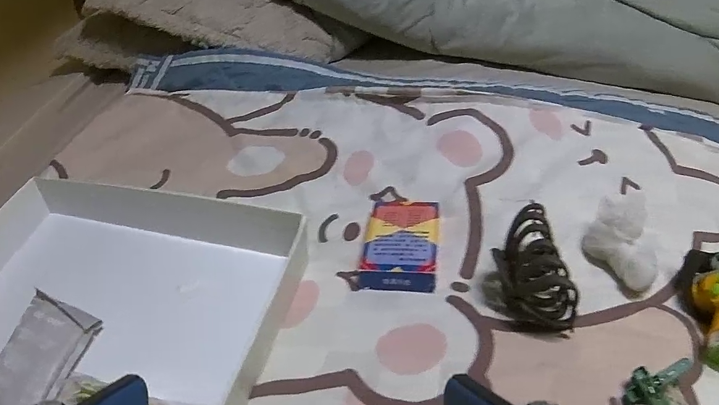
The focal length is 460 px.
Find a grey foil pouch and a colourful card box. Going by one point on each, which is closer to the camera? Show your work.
Grey foil pouch: at (43, 355), depth ≈ 30.8 cm
Colourful card box: at (401, 247), depth ≈ 35.5 cm
Depths: 30.8 < 35.5
Closer: grey foil pouch
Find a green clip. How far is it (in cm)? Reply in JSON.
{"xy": [655, 386], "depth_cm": 22.1}
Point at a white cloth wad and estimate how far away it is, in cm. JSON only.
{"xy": [621, 238], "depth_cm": 29.9}
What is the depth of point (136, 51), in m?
0.662
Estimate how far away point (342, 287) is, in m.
0.360
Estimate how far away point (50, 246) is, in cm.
43.0
